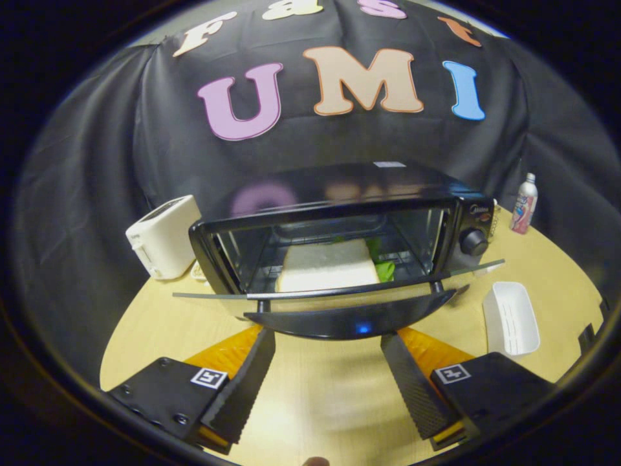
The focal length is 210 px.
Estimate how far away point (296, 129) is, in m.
0.556
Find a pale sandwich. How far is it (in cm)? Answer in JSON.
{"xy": [328, 265], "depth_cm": 24.2}
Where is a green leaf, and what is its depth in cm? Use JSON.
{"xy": [385, 268], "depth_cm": 22.8}
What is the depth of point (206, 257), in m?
0.205
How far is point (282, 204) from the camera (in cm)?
20.0
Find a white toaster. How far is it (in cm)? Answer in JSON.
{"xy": [164, 236], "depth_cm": 35.7}
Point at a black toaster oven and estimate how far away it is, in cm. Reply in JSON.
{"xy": [357, 194], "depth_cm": 20.8}
